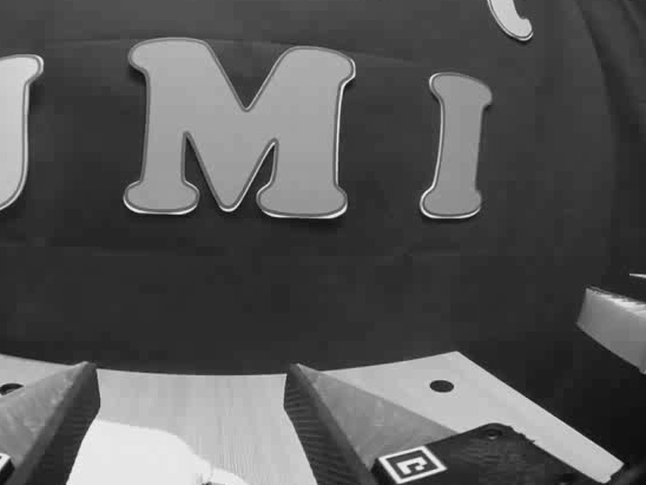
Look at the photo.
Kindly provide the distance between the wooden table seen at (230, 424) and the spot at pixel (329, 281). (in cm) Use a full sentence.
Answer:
The wooden table seen at (230, 424) and the spot at pixel (329, 281) sit about 33.9 centimetres from each other.
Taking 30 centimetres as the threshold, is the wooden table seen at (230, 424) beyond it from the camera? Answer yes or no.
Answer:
Yes.
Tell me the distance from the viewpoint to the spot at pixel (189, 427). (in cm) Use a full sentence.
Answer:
From the viewpoint of this photo, the spot at pixel (189, 427) is 55.3 centimetres away.
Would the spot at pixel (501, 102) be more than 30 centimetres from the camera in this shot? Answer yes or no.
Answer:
Yes.
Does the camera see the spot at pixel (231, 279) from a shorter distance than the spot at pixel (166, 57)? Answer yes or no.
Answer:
No.
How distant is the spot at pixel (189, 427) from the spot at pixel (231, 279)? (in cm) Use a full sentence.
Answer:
The real-world distance between the spot at pixel (231, 279) and the spot at pixel (189, 427) is approximately 31.2 centimetres.
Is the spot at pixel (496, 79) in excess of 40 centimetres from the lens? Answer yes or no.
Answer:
Yes.
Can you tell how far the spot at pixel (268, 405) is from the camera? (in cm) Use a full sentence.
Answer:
The scene depth at the spot at pixel (268, 405) is 66.1 centimetres.
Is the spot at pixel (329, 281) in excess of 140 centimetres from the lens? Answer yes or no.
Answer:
No.
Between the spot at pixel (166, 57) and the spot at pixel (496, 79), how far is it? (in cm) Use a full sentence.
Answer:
The straight-line distance between the spot at pixel (496, 79) and the spot at pixel (166, 57) is 61.1 centimetres.
